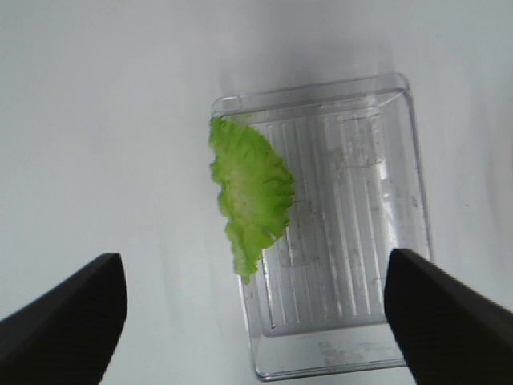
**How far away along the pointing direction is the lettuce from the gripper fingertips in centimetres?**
about 18.1 centimetres

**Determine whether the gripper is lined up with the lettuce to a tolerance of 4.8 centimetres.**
yes

